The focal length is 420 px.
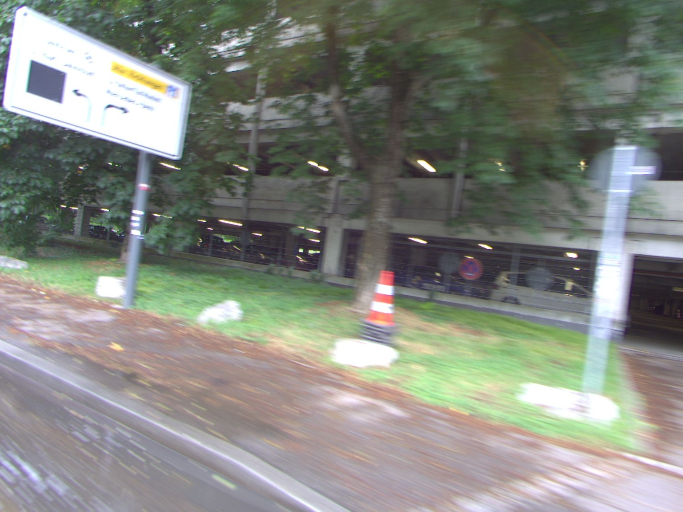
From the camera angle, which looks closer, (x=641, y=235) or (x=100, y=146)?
(x=641, y=235)

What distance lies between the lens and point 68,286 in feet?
29.3

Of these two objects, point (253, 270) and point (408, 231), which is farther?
point (253, 270)

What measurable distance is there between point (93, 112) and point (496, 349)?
716cm

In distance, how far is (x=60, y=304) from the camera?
7412 millimetres

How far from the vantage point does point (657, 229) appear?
30.1 feet

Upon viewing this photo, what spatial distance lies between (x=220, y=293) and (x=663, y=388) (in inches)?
343

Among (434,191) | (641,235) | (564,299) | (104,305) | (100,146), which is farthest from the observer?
(564,299)

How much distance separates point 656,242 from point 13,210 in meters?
15.0

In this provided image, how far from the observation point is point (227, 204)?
16.6m

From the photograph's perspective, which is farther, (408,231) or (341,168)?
(408,231)

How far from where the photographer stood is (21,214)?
40.4ft

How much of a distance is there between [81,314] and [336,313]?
4253 millimetres

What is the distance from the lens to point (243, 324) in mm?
6923

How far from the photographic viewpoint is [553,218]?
905cm

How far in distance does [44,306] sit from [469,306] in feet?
30.7

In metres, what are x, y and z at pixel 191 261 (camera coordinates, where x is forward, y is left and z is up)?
(17.06, 5.97, -0.22)

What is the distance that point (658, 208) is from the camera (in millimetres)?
7528

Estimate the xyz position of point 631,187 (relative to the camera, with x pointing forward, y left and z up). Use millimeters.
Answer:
(4824, -3397, 769)

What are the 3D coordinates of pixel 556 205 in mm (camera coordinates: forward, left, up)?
(10352, -5365, 1203)

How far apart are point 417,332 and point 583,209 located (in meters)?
4.36

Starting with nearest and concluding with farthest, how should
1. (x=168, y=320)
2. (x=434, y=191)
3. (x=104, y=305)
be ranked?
1. (x=168, y=320)
2. (x=104, y=305)
3. (x=434, y=191)

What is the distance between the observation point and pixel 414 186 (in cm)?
1252
